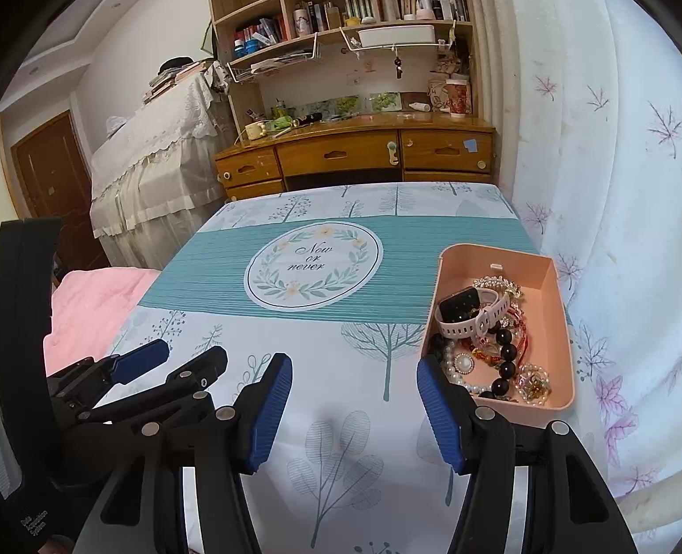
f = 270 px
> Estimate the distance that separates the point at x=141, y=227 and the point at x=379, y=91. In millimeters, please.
1588 millimeters
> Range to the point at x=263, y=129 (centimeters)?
110.2 centimeters
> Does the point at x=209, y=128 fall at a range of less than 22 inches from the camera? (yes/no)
No
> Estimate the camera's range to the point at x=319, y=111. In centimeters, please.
133.9 centimeters
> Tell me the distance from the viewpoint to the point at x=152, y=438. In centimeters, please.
5.7 centimeters
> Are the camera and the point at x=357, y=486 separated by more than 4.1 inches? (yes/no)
Yes
